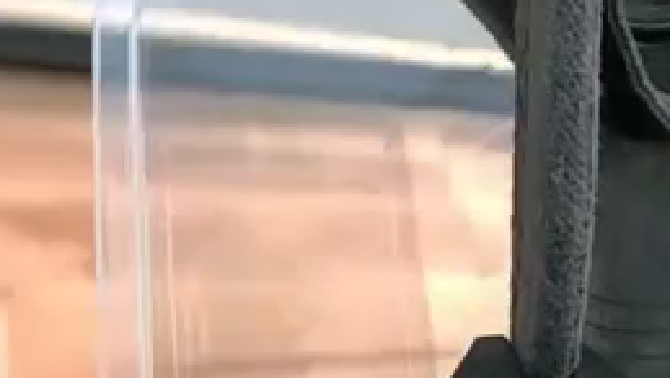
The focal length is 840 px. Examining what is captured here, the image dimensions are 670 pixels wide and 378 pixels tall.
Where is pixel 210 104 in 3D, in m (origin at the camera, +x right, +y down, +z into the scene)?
(-0.059, -0.041, 0.431)

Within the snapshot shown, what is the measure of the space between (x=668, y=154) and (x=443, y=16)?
0.842 feet

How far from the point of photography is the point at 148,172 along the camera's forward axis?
16.11 inches

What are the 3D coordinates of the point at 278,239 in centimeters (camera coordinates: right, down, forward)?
(-2.6, 2.5, 42.3)

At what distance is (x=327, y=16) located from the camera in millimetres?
404

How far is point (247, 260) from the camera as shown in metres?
0.41

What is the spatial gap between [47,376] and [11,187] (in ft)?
0.28

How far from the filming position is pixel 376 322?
1.411 ft

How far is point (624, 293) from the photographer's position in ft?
0.53

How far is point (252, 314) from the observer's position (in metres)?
0.40

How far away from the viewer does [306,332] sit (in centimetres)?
41.2

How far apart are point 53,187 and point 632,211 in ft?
0.96

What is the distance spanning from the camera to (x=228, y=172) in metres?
0.42

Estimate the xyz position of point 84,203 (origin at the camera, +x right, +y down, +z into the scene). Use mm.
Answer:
(-109, 7, 396)

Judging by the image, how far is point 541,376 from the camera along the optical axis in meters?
0.09
